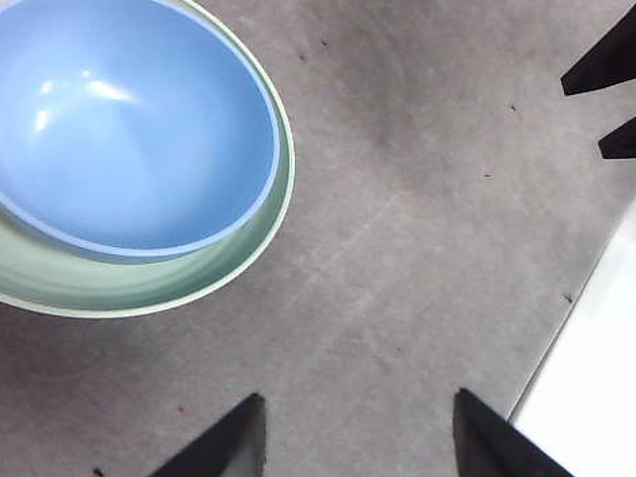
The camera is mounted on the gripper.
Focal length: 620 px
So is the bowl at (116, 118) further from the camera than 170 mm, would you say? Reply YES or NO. YES
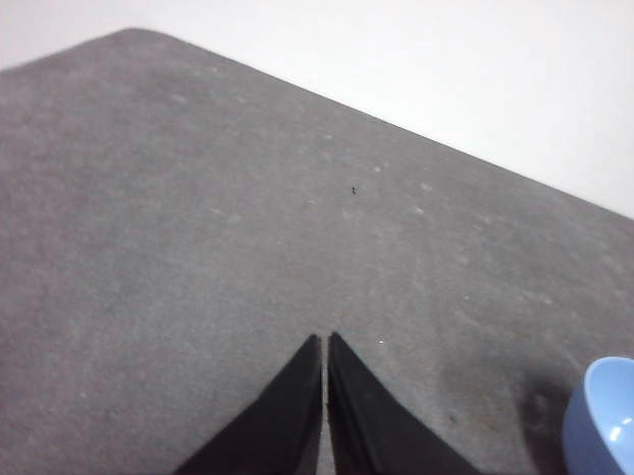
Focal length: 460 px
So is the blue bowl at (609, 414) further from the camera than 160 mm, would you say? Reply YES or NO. YES
